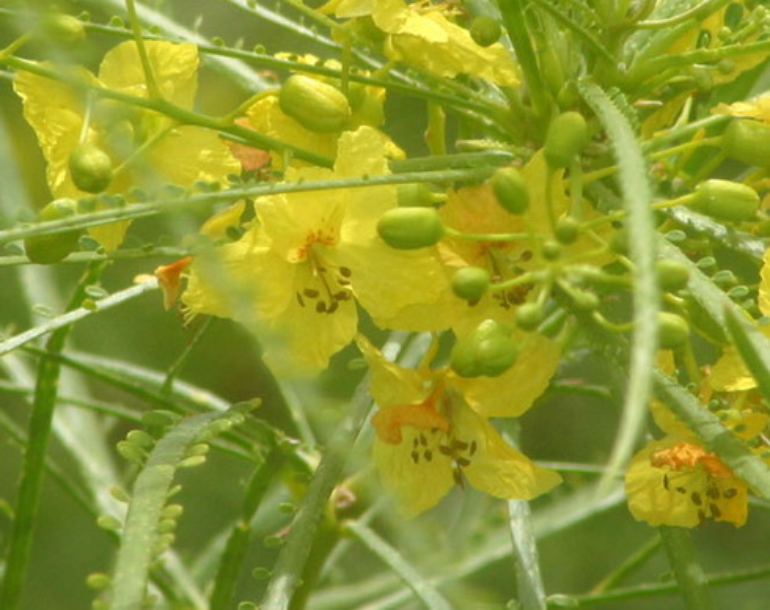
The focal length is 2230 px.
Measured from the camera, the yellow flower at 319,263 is 23 cm away.
